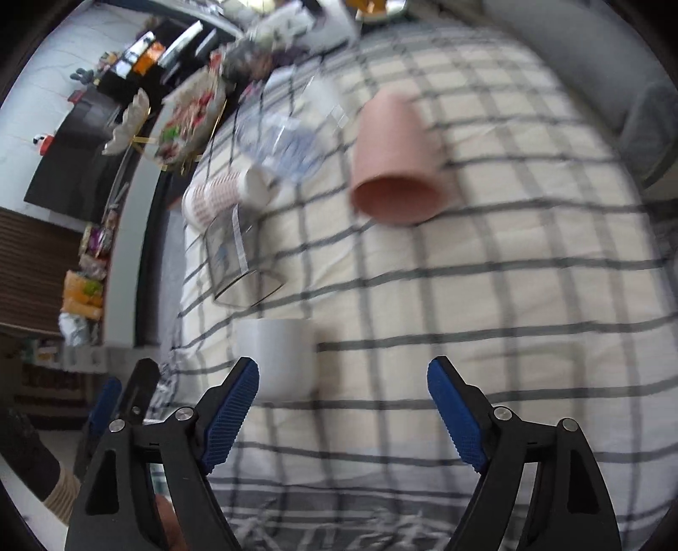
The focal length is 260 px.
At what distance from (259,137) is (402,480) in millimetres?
359

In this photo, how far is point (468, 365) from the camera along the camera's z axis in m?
0.171

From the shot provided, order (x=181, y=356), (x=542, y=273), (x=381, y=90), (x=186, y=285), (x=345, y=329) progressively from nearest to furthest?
(x=542, y=273) < (x=345, y=329) < (x=381, y=90) < (x=181, y=356) < (x=186, y=285)

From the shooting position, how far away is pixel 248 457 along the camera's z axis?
240mm

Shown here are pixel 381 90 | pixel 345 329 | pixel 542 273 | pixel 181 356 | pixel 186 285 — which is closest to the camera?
pixel 542 273

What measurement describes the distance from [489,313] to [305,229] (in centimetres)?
18.6

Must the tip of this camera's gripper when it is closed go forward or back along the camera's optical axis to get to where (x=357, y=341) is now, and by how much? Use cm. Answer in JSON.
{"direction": "forward", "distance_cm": 8.3}

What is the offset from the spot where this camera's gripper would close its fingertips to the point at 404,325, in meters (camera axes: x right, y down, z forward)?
(0.047, -0.010, 0.068)

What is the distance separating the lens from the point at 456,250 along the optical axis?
18.9 centimetres

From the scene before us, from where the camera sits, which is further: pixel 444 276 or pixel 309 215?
pixel 309 215

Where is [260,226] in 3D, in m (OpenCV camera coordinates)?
(-0.084, -0.067, 0.253)

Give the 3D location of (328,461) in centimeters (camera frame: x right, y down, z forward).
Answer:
(-1.3, 15.7, 20.4)

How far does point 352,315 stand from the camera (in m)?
0.218

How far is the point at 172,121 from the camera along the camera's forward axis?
0.524 meters

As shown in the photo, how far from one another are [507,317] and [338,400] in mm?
152

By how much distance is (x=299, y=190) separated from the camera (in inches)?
10.52

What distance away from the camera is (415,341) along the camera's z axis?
192 millimetres

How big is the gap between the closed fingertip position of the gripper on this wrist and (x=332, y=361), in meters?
0.094

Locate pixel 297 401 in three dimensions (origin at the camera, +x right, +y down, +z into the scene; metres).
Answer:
(-0.042, 0.103, 0.228)

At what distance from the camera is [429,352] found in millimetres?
186

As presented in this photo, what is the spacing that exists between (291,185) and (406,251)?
0.507 ft

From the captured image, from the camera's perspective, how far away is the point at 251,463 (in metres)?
0.237

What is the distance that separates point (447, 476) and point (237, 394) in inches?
7.06

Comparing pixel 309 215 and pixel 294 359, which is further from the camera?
pixel 309 215

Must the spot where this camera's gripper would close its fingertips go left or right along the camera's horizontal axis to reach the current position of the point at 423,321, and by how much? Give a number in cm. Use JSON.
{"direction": "right", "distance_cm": 6.0}

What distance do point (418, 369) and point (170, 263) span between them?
1.591 metres

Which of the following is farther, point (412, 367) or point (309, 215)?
point (309, 215)
